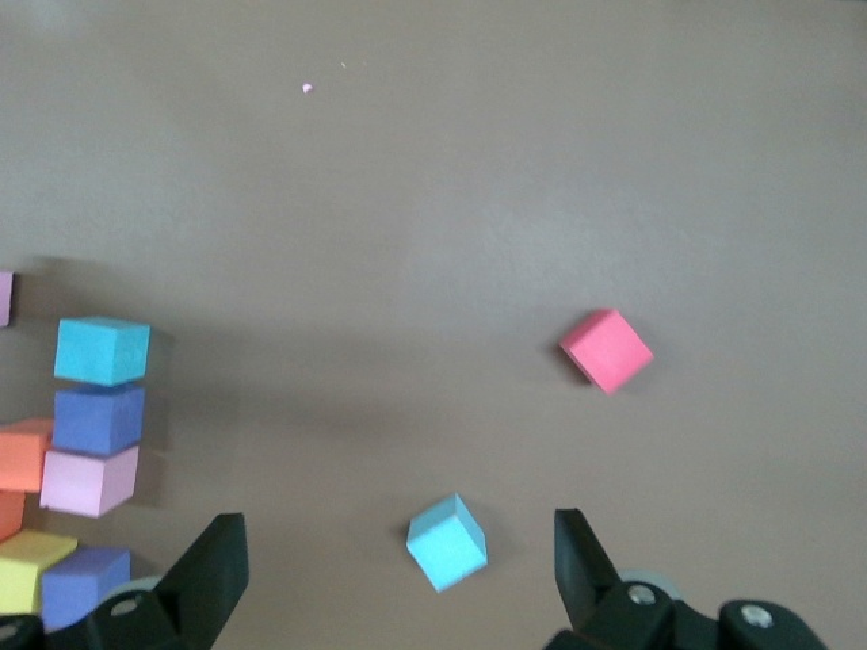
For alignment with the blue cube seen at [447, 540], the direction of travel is right.
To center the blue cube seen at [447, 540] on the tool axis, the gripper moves 1.0 in to the right and 7.8 in down.
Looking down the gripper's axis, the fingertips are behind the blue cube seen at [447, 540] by 13.6 in.
